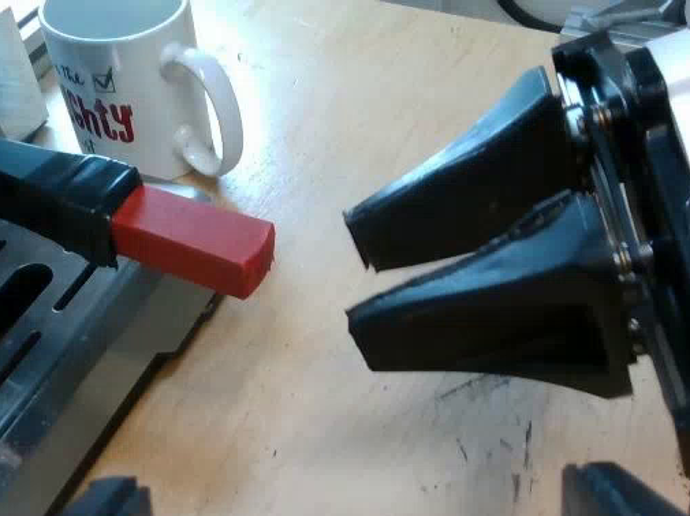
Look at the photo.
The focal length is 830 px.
Query: Can u tell how long the red block is
Report lengths in cm.
Result: 4.9 cm
Query: Give me the depth of the red block. Report lengths in cm.
Result: 24.4 cm
Query: What's the distance from my viewpoint to the white mug, in cm?
Result: 44.6 cm
